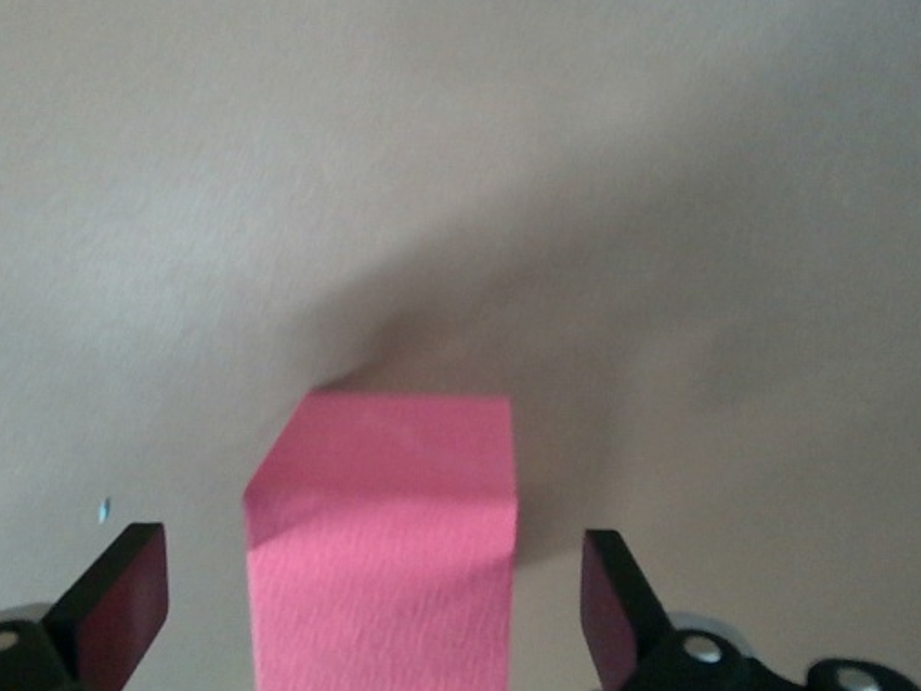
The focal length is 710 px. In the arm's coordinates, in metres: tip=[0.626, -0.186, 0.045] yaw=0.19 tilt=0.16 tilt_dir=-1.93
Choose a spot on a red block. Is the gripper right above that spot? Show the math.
Red block: at (380, 573)
Where the gripper would land: (375, 564)
Gap right in the image: about 0.002 m
Gap up in the image: about 0.004 m
Image right, in the arm's axes = (cos(yaw), sin(yaw)) = (cos(0.19), sin(0.19)) = (0.982, 0.189)
Image up, in the arm's axes = (-sin(yaw), cos(yaw)) = (-0.189, 0.982)
Move = gap right * image right + gap up * image up = 0.002 * (0.982, 0.189) + 0.004 * (-0.189, 0.982) = (0.001, 0.004) m
Target = tip + move = (0.626, -0.186) + (0.001, 0.004) = (0.627, -0.182) m
Distance to move = sqrt(0.001^2 + 0.004^2) = 0.004 m
Lined up (within 0.02 m)? 0.004 < 0.02, so yes
